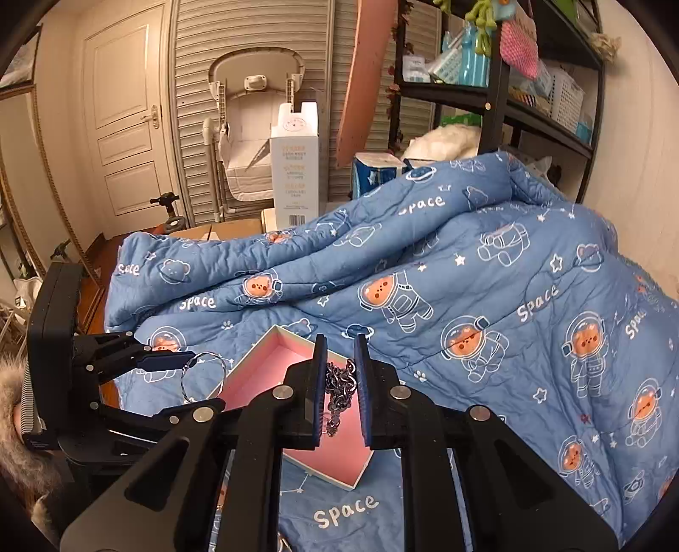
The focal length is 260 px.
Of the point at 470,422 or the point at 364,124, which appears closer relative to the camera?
the point at 470,422

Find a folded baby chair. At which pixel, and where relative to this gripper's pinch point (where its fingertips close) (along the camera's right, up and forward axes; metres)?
(255, 128), offset (-0.441, 0.805, 1.042)

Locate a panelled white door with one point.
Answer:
[127,115]

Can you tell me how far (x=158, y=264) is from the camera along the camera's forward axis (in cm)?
37.1

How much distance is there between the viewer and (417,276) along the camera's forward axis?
1.129 feet

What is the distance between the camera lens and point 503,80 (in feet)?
1.224

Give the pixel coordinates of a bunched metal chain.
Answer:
(340, 382)

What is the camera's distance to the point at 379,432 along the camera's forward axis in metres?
0.063

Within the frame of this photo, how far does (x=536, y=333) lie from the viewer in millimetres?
283

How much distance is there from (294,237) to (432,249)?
0.244 m

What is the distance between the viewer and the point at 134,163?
148.6 cm

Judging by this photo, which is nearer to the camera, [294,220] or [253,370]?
[253,370]

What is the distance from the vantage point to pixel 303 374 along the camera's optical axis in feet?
0.294

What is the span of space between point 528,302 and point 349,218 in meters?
0.346

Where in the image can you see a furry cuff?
(23, 463)

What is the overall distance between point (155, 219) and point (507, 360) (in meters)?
2.454

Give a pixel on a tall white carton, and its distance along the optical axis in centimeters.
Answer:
[295, 166], 57.2 centimeters

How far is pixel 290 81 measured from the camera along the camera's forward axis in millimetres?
1022

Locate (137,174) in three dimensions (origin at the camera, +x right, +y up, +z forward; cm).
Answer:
(-165.5, 81.9, 155.1)

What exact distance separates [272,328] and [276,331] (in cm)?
1.2

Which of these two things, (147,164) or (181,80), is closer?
(181,80)

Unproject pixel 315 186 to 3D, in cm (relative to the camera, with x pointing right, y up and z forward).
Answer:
(-5.7, 21.1, 60.6)
